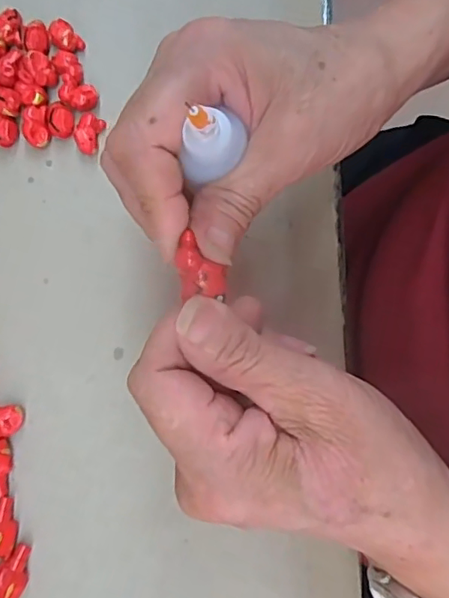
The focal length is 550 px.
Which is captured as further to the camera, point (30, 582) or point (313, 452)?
point (30, 582)

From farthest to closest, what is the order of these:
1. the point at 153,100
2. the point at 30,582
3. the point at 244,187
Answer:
the point at 30,582 → the point at 244,187 → the point at 153,100

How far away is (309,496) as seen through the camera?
0.175 m

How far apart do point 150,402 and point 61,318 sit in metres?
0.115

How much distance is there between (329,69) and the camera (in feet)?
0.597

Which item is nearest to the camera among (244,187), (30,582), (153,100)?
(153,100)

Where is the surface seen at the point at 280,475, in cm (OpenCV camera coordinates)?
(1.7, 5.3, 17.4)

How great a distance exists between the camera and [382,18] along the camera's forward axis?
0.682 ft

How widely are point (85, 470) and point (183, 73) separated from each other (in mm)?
197

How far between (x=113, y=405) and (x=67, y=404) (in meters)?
0.023

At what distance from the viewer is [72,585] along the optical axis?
26.7 centimetres

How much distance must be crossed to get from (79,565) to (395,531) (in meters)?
0.159

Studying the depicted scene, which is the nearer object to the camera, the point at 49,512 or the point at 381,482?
the point at 381,482

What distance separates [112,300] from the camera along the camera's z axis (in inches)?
11.06

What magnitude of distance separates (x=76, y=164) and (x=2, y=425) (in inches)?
5.40

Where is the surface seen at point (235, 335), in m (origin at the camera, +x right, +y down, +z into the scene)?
(0.003, 0.012, 0.183)

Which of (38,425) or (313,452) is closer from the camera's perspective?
(313,452)

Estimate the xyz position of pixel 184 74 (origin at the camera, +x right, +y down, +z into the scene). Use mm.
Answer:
(-13, -71, 167)

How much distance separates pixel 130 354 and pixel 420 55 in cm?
18.6

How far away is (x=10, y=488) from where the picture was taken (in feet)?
0.885

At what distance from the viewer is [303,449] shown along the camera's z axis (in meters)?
0.175

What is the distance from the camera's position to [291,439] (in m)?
0.177

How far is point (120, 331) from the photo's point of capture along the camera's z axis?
0.280 metres
